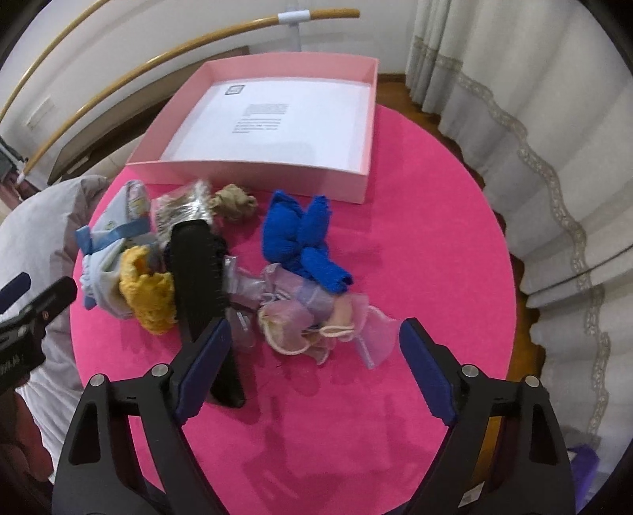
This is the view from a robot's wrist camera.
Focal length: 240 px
Who's farther from the camera here, the spot at 467,92 or the spot at 478,259?
The spot at 467,92.
What depth would a depth sensor at the camera report for the spot at 144,261 in mm?
154 millimeters.
camera distance: the spot at 157,318 less than the spot at 464,75? True or false?
True.
